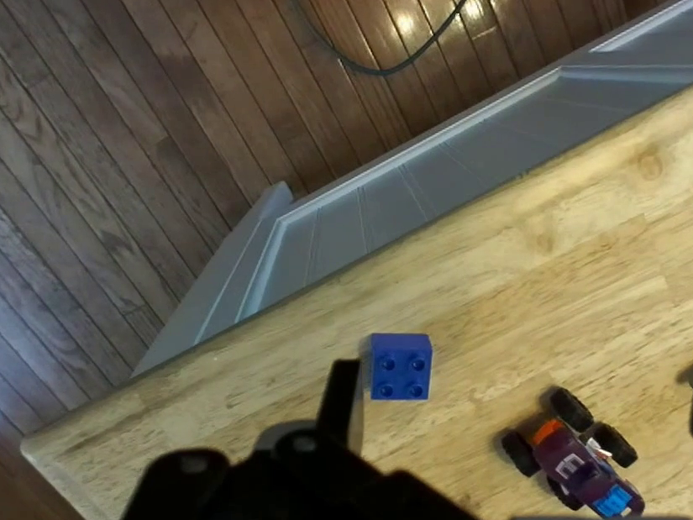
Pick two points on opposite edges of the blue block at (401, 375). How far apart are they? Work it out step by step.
Actual size ≈ 3.5 cm
Edge pixels: (401, 333), (401, 399)
Apparent size = 399 − 333 = 66 px
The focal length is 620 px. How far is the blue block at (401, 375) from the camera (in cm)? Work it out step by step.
Distance = focal length × actual size / apparent size = 620 × 3.5 / 66 = 32.9 cm
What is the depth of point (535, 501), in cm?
40.0
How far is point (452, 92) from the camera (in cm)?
116.4
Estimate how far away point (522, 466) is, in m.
0.35
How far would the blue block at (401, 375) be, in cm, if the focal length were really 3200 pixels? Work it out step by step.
Distance = focal length × actual size / apparent size = 3200 × 3.5 / 66 = 169.7 cm
